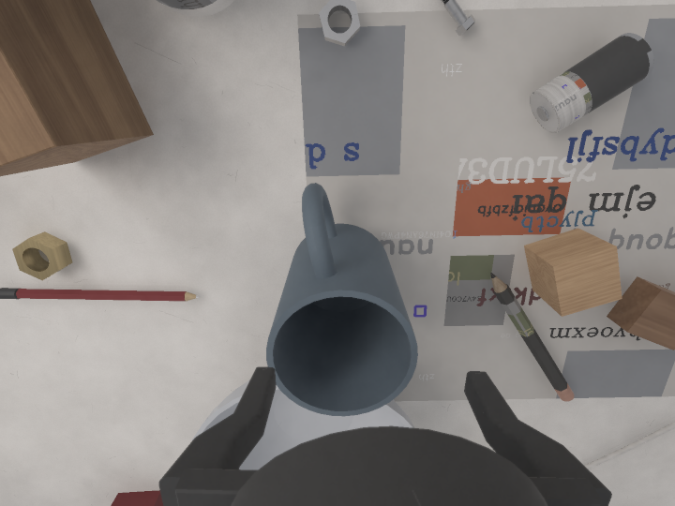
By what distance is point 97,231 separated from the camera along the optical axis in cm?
24.1

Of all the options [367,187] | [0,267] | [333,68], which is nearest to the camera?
[333,68]

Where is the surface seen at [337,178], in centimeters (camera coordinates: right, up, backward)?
(0.0, 4.7, -22.7)

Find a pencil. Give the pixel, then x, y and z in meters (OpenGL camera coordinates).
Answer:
(532, 338), at (0.138, -0.061, -0.258)

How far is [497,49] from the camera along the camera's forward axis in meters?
0.20

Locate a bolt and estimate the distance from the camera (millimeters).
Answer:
(458, 16), 189 millimeters

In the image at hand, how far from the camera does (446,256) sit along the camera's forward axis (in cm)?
24.6

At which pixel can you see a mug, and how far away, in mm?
(340, 333), 232 mm

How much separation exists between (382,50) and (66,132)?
159 mm

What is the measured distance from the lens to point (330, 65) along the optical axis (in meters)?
0.20

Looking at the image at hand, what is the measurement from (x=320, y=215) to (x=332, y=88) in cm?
9.4

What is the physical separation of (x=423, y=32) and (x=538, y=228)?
0.14 metres

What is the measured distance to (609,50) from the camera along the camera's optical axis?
18.5cm

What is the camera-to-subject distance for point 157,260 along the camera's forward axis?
0.25m

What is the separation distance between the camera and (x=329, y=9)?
0.610 ft

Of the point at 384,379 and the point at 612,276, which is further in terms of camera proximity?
the point at 612,276

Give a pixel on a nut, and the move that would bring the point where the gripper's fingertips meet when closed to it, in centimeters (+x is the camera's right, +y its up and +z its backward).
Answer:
[345,7], offset (-0.8, 17.3, -5.6)

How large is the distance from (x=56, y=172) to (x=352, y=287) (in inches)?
8.15

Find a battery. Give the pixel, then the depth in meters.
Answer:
[592, 81], 0.184 meters

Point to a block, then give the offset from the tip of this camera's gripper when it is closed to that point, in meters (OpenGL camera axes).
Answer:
(574, 271), offset (0.126, 0.036, -0.080)

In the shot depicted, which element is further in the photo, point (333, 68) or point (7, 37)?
point (333, 68)

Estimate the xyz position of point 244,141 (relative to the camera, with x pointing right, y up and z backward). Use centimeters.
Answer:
(-5.7, 6.7, -22.0)

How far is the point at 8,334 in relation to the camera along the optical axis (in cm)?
27.0
